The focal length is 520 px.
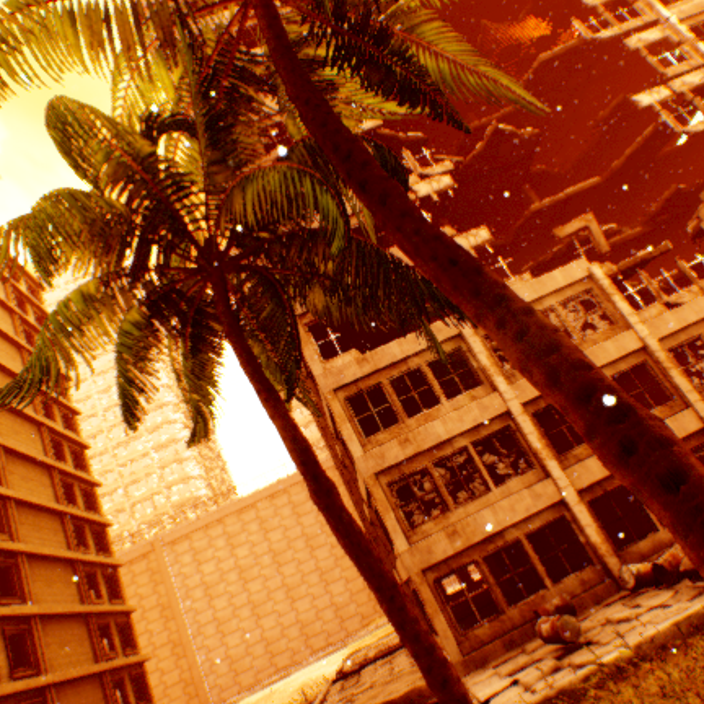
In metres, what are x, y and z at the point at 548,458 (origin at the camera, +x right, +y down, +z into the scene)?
(5.81, 3.20, 15.05)

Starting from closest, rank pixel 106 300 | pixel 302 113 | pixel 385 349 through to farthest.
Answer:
pixel 302 113, pixel 106 300, pixel 385 349

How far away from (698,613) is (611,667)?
2069 millimetres

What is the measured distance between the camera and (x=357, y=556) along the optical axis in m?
4.30

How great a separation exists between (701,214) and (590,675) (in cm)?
1759

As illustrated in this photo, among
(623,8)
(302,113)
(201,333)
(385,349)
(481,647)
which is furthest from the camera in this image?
(623,8)

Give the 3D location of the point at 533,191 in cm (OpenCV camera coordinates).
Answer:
(1027, -888, 2999)

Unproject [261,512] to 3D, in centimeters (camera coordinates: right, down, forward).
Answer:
(-1031, 1864, 5875)

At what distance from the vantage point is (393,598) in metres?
4.16

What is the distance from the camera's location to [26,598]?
23.6m

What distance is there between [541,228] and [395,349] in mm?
14861

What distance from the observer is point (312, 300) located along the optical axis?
6.96 meters

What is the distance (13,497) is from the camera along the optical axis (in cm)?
2606

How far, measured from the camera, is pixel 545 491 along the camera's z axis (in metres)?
14.7

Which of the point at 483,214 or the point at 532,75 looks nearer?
the point at 532,75

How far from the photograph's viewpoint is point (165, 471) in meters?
71.2

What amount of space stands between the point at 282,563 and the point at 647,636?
52.8 m

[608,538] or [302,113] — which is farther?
[608,538]

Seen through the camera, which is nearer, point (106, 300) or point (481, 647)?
point (106, 300)

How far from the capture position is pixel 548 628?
10.4 metres

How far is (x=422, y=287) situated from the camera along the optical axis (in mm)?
5431

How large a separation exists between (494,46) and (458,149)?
17.0ft

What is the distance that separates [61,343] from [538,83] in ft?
92.5
